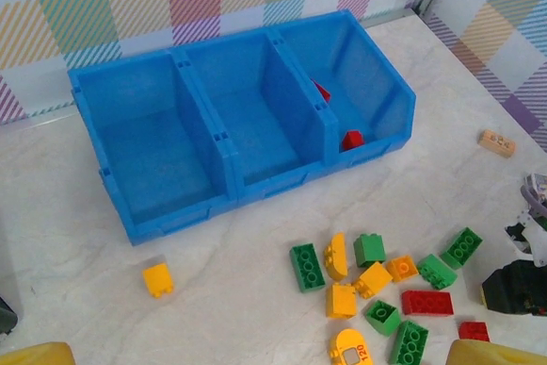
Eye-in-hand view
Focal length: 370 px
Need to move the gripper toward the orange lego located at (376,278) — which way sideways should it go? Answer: right
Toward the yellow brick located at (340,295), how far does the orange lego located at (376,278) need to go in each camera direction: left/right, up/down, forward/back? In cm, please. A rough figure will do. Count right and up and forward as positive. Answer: (-5, -2, -2)
